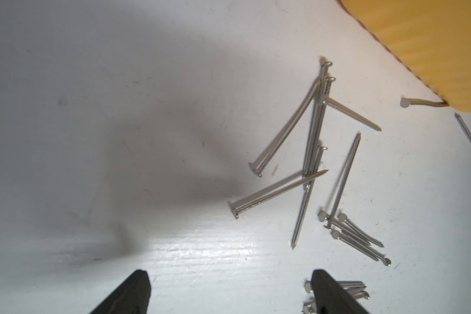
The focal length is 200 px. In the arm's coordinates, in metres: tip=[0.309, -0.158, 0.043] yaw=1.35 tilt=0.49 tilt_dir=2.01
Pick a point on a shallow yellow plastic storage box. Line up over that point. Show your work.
Shallow yellow plastic storage box: at (449, 35)
Spot straight below the gripper: (213, 244)
Offset right in the picture ≈ 0.141 m
Offset up in the picture ≈ 0.119 m
Picture right, in the arm's axes = (cos(yaw), sin(yaw)) = (cos(1.35), sin(1.35)) = (0.219, 0.976)
Picture up, in the arm's axes = (-sin(yaw), cos(yaw)) = (-0.976, 0.219)
Move = offset right * picture right + offset up * picture up = 0.141 * (0.219, 0.976) + 0.119 * (-0.976, 0.219) = (-0.085, 0.164) m
Target = tip + move = (0.309, -0.158) + (-0.085, 0.164) = (0.224, 0.006) m
Distance to move = sqrt((-0.085)^2 + 0.164^2) = 0.185 m
Lined up already (within 0.02 m)? 0.185 >= 0.02, so no
